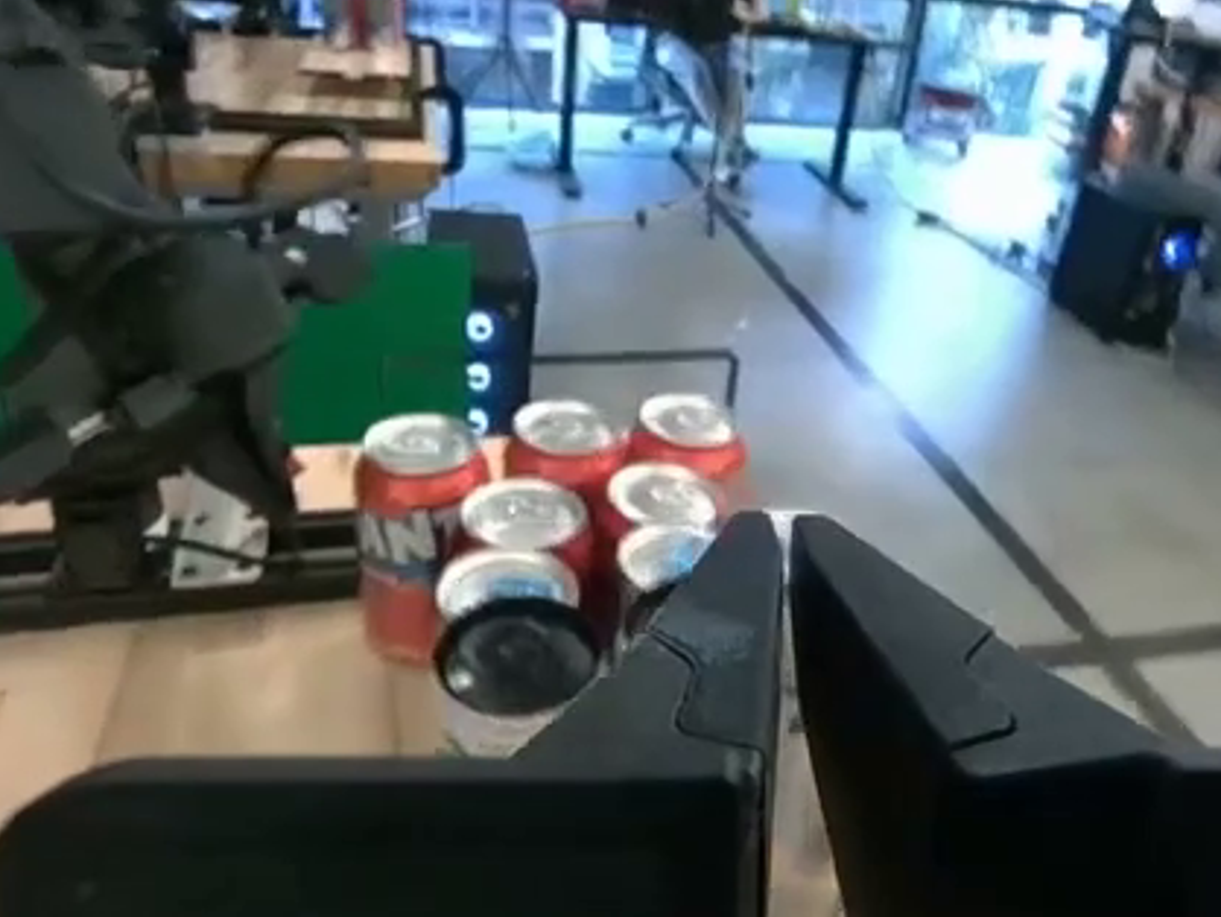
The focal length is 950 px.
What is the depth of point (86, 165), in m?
0.313
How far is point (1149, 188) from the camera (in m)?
3.311
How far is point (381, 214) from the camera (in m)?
1.495
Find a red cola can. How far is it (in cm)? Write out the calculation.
Location: (524, 515)
Edges: (467, 499), (592, 539)
Size in the image = sqrt((592 - 467)^2 + (539 - 499)^2) = 131 px
Real size ≈ 5.9 cm
Distance = focal length * real size / size in the image = 950 * 5.9 / 131 = 42.8 cm
